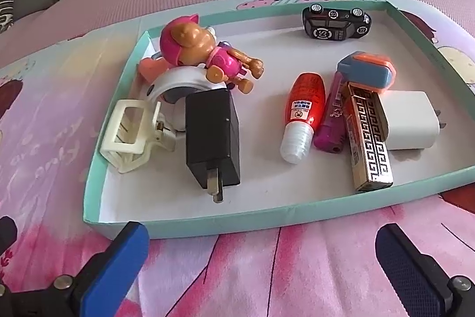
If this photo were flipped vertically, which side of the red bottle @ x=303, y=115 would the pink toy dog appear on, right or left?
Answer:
left
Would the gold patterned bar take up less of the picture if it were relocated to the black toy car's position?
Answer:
yes
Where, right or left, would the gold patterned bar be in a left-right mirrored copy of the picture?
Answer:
left
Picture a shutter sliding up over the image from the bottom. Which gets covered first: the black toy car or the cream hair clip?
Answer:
the cream hair clip
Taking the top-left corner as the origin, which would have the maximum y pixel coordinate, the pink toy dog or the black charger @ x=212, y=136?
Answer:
the black charger
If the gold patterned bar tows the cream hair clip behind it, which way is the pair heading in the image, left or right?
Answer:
right
